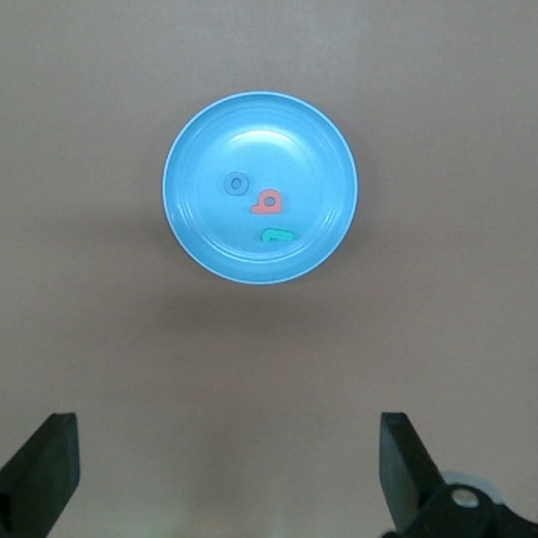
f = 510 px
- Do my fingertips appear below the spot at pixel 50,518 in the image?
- no
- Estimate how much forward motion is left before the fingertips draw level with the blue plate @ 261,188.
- 38.3 cm
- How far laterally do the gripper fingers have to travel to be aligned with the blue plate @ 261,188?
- 0.7 cm to the right
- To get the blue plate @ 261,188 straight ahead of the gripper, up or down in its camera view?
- up
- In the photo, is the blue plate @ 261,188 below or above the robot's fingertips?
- above
